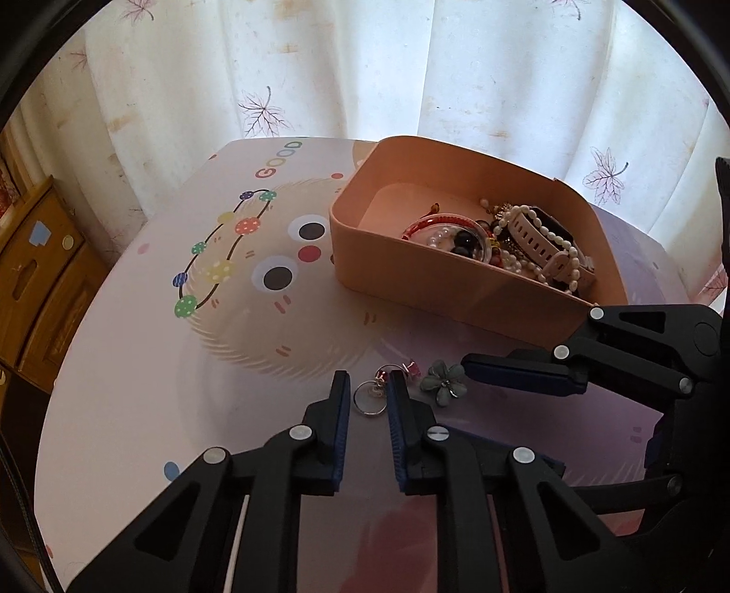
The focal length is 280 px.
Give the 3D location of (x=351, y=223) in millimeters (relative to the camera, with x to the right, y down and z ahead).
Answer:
(-7, -55, 174)

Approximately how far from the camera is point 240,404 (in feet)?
0.406

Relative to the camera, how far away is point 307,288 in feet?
0.535

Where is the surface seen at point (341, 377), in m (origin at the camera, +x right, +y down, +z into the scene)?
(-0.009, 0.028, 0.111)

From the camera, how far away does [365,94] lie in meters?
0.229

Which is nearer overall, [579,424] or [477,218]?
[579,424]

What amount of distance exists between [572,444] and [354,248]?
163mm

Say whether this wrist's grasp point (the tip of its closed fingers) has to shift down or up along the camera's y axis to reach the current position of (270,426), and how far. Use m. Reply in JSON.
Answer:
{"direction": "down", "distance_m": 0.020}

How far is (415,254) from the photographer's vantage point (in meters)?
0.123

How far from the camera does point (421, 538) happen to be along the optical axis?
0.092 meters

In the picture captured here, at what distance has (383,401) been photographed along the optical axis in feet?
0.422

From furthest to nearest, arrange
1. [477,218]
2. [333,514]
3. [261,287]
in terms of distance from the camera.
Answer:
1. [477,218]
2. [261,287]
3. [333,514]

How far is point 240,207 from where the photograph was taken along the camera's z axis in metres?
0.206

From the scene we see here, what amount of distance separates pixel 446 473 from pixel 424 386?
0.068 meters

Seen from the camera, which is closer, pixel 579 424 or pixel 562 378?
pixel 562 378

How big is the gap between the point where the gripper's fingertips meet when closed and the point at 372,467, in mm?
41

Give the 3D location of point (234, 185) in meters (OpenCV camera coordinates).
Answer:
(-0.120, -0.115, 0.224)

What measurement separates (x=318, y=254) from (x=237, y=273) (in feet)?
0.178

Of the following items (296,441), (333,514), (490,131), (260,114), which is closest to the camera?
(296,441)

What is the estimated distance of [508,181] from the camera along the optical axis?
0.611 ft

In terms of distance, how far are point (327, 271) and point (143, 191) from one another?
11.99 inches

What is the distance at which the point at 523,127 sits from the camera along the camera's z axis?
0.696 feet

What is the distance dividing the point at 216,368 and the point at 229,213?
133 millimetres

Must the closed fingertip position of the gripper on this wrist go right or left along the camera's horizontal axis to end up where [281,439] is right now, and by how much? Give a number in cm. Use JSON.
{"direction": "left", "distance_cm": 2.4}

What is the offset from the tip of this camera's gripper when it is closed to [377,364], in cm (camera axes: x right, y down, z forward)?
(0.7, -0.7, 0.8)

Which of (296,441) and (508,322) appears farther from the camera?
(508,322)

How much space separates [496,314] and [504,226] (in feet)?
0.216
